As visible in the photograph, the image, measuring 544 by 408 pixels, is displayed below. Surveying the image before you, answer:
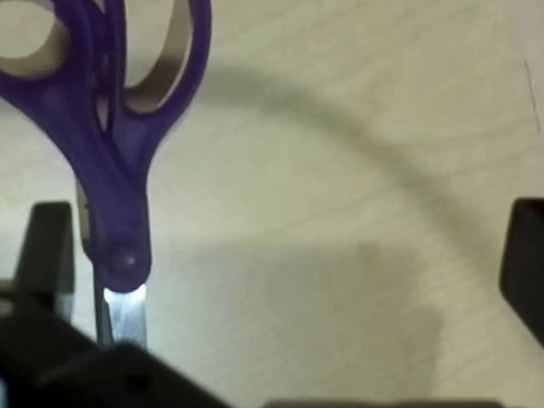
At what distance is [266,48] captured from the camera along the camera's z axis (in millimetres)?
253

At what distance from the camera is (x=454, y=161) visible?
299 millimetres

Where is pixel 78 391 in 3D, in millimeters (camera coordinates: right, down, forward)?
(-22, 21, 89)

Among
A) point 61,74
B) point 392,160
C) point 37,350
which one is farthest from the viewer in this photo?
point 392,160

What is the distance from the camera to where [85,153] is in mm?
229

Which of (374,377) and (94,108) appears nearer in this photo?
(94,108)

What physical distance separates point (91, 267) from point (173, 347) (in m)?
0.044

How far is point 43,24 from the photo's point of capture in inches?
8.64

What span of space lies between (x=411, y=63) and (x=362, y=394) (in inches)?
4.98

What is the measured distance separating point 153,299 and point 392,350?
10.1 centimetres

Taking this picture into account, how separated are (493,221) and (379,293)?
5.1cm

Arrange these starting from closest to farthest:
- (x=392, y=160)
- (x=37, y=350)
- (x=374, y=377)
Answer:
(x=37, y=350) < (x=392, y=160) < (x=374, y=377)

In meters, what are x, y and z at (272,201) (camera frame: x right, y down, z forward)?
(-0.001, -0.001, 0.273)

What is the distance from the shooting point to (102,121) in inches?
9.15

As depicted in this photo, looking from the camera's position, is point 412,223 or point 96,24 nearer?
point 96,24

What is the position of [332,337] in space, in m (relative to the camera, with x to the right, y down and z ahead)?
(0.021, 0.048, 0.303)

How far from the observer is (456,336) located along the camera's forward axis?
329 millimetres

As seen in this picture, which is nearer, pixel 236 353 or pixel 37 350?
pixel 37 350

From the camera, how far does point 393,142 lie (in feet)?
0.937

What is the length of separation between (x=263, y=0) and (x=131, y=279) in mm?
95

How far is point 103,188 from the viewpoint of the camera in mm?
234

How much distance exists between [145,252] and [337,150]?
2.97 inches

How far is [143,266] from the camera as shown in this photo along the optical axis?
248 mm
